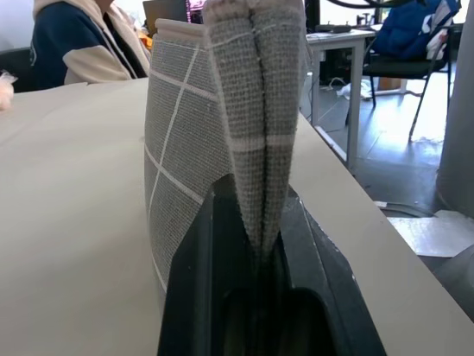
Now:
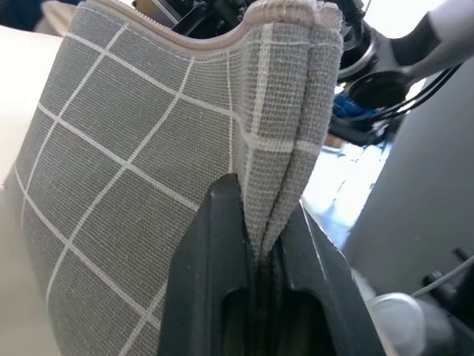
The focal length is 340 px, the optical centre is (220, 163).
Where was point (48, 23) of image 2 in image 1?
[74, 72]
